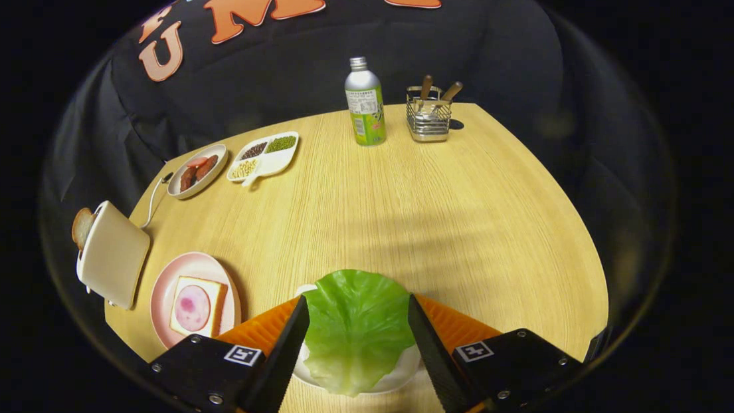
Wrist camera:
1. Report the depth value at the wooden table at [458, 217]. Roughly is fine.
roughly 11 inches
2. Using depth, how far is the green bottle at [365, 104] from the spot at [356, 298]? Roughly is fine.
roughly 13 inches
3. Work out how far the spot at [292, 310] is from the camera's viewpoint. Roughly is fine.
roughly 4 inches
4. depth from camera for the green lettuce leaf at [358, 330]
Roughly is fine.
roughly 6 inches
